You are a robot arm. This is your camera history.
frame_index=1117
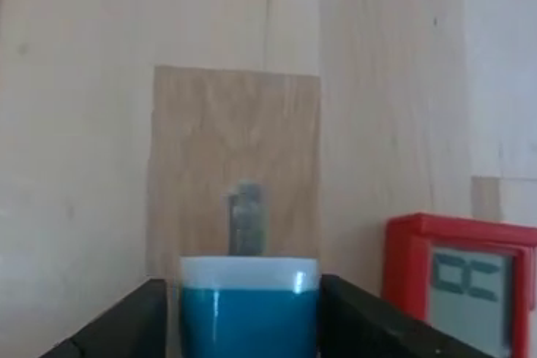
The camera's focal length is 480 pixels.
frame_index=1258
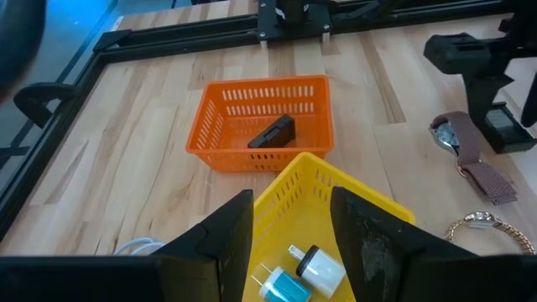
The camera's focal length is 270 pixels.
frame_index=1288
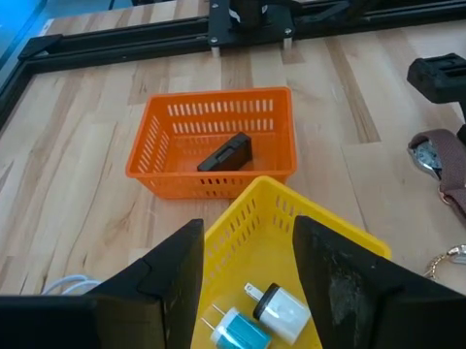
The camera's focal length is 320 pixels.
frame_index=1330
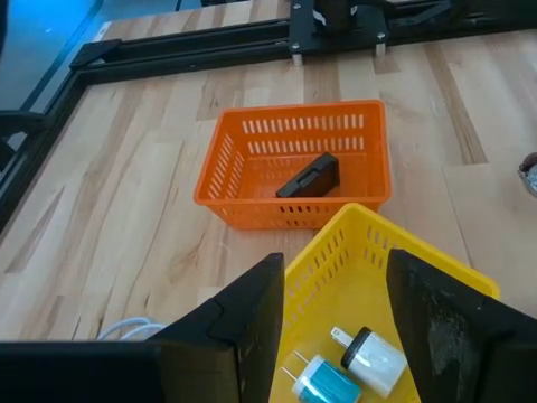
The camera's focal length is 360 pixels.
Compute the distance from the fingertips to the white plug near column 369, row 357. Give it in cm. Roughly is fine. 14
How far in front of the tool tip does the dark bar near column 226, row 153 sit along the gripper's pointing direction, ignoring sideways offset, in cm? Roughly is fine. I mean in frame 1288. 21
